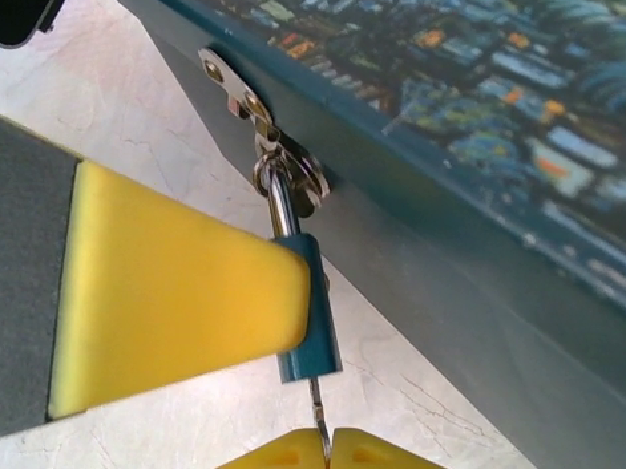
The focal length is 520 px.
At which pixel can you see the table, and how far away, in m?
(137, 126), 0.329 m

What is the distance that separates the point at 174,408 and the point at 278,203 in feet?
0.537

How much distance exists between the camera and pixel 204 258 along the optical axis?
77mm

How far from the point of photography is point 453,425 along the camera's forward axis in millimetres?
154

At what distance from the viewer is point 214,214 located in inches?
10.04

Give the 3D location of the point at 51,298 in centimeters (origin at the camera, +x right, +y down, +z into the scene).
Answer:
(-3.5, 0.9, 7.0)

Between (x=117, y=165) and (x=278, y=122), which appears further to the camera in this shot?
(x=117, y=165)

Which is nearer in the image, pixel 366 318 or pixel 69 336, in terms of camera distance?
pixel 69 336

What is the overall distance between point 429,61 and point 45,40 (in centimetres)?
51.4

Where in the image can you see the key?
(319,416)

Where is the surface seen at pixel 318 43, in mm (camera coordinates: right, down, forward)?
(1, -28, 78)

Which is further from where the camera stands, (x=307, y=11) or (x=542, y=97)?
(x=307, y=11)

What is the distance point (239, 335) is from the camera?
3.14 inches

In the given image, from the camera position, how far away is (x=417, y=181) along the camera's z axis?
6.1cm

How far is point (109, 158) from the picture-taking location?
337 mm

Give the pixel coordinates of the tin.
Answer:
(538, 61)

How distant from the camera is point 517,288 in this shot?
5.6 cm

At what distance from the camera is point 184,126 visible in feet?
0.976

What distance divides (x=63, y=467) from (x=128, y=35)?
0.943 ft
